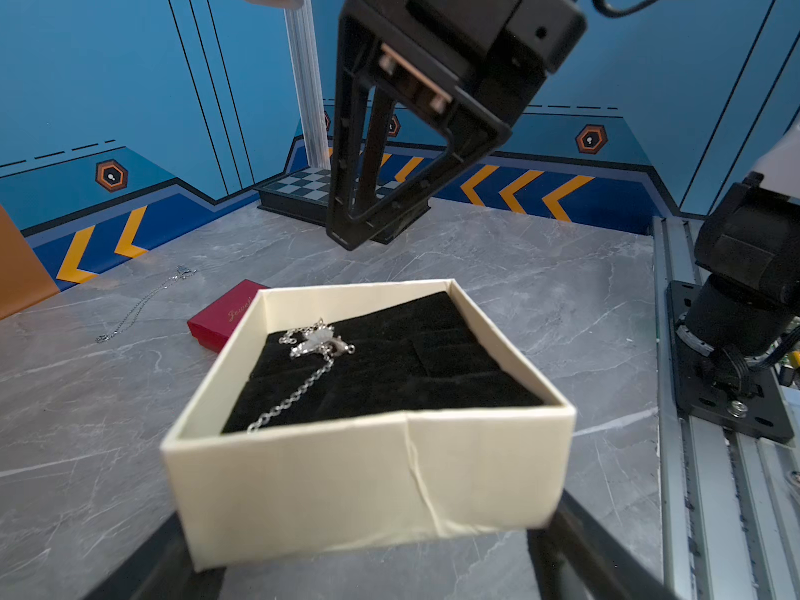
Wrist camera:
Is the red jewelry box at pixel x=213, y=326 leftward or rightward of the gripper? left
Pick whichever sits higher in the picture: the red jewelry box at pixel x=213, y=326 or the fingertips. the red jewelry box at pixel x=213, y=326
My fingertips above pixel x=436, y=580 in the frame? yes
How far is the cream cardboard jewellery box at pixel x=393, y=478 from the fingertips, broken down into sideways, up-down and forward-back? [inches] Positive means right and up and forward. [0.1, 1.2, -0.8]
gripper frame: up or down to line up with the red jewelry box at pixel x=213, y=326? down
